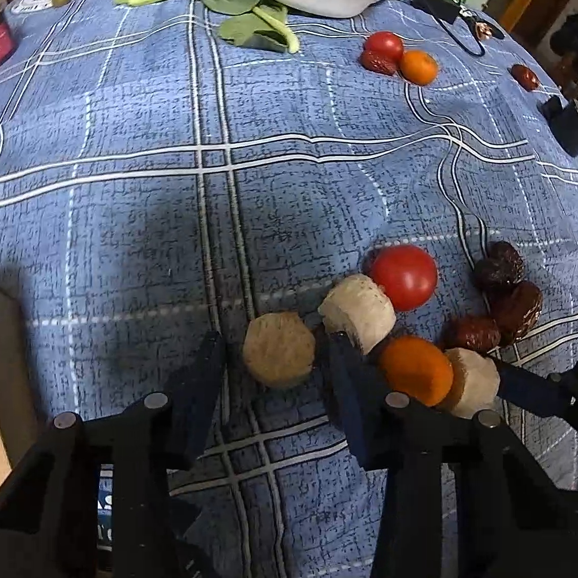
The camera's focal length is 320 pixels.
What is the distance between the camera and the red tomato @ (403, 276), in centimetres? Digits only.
12.4
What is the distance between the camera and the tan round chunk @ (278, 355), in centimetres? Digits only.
11.1
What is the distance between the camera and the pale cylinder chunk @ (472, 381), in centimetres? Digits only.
10.6
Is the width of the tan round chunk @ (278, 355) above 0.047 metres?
No
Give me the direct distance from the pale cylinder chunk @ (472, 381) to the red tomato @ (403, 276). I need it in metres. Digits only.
0.056
